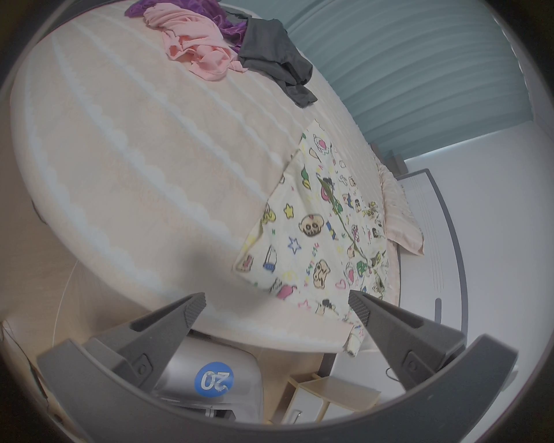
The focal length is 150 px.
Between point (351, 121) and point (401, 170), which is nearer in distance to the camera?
point (351, 121)

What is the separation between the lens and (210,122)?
0.167 metres

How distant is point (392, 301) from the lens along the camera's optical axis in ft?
2.097

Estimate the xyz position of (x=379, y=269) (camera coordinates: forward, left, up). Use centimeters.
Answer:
(48.2, -39.0, -18.2)

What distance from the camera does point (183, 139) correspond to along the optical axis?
14.0 centimetres

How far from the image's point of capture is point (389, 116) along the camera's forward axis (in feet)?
3.433

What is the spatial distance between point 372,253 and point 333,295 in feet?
0.942

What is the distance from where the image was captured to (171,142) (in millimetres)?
131

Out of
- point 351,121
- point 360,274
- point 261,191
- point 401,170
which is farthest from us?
point 401,170

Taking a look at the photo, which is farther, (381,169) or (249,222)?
(381,169)

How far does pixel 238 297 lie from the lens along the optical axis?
14.9cm

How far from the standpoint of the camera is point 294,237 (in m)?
0.219

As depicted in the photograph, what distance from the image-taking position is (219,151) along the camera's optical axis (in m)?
0.170

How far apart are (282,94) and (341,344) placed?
0.623 meters

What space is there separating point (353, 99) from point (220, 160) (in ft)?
5.261

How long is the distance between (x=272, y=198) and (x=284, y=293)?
0.129m

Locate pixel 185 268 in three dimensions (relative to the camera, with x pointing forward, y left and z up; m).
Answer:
(0.122, 0.083, -0.043)

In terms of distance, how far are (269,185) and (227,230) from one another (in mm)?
94

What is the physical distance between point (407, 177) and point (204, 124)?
5.641ft

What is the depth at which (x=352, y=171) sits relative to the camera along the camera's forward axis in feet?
1.635

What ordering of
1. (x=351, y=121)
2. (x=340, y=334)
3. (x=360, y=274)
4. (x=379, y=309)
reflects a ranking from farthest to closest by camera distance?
1. (x=351, y=121)
2. (x=360, y=274)
3. (x=340, y=334)
4. (x=379, y=309)

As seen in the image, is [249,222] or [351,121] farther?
[351,121]

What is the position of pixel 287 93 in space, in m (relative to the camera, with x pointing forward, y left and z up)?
(0.319, -0.030, 0.338)
